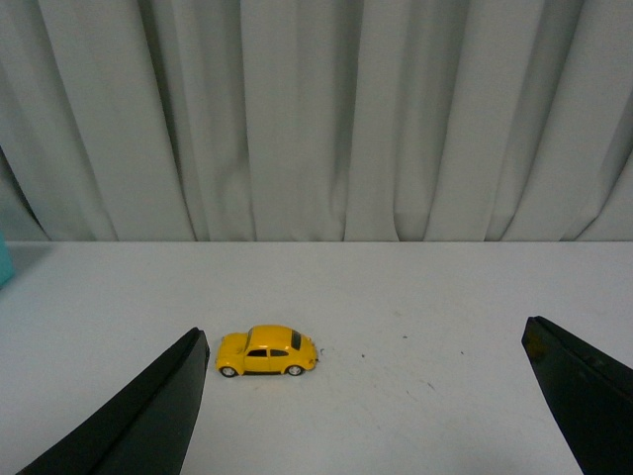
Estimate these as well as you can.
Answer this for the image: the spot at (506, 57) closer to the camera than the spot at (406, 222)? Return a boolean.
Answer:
True
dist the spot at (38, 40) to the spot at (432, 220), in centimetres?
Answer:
54.3 centimeters
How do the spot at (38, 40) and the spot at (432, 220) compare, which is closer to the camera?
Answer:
The spot at (38, 40)
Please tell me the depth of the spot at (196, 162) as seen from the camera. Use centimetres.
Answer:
53.0 centimeters
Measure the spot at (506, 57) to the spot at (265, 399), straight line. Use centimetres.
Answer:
44.5 centimeters
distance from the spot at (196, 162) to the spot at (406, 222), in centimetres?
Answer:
31.3 centimeters
